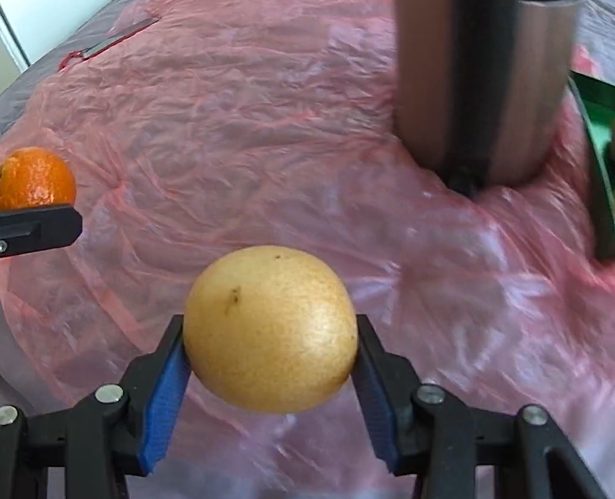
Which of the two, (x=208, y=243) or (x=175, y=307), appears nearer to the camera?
(x=175, y=307)

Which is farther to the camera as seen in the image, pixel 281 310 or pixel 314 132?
pixel 314 132

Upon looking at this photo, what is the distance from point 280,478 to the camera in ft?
0.502

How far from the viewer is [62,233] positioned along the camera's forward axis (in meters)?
0.127

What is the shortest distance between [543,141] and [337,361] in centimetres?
23.5

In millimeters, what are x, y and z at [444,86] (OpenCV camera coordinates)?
(89, -101, 206)

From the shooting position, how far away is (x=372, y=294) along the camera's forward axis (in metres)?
0.206

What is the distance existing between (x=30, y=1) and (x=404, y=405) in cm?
127.5

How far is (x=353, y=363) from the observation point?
4.00 inches

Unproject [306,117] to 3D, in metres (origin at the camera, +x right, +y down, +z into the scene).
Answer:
(0.001, -0.114, 0.306)

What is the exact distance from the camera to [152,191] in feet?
0.885

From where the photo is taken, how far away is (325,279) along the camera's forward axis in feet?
0.332

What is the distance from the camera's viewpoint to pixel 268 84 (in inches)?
13.06

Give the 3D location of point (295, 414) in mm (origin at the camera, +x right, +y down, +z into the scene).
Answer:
(-4, 81, 168)

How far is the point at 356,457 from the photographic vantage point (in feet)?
0.509

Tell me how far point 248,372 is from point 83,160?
1.065 feet

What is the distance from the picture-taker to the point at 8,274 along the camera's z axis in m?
0.233

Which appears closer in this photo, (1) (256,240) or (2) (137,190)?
(1) (256,240)

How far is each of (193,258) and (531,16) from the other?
0.248 metres

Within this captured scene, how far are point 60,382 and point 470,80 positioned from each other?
30.9 cm

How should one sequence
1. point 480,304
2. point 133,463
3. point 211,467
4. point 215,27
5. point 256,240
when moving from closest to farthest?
point 133,463 → point 211,467 → point 480,304 → point 256,240 → point 215,27

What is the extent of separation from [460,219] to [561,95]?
123 mm

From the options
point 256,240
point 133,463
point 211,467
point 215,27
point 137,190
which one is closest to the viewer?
point 133,463
